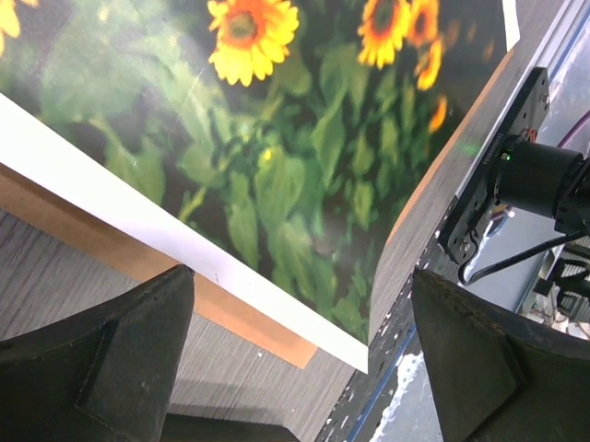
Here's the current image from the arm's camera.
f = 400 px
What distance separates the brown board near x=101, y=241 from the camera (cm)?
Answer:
about 14.7 cm
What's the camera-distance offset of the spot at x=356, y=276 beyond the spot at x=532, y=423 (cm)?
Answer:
about 20.8 cm
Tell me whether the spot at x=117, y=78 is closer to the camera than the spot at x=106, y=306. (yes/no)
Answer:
no
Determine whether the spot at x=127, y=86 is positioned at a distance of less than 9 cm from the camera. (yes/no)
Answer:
no
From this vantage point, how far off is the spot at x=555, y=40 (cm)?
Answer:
about 37.8 cm
